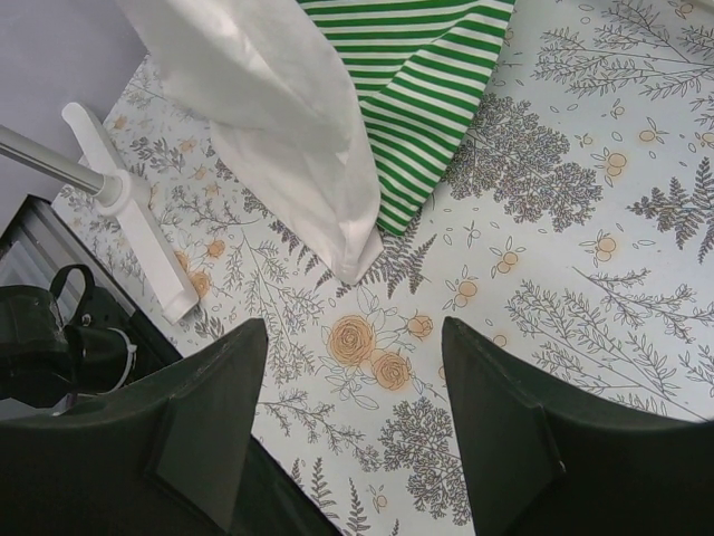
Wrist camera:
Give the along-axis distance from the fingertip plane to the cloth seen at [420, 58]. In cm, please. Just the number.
22.9
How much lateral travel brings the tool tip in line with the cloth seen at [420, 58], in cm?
right: 4.4
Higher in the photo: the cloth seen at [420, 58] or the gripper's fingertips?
the cloth seen at [420, 58]
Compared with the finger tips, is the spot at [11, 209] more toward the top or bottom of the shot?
top
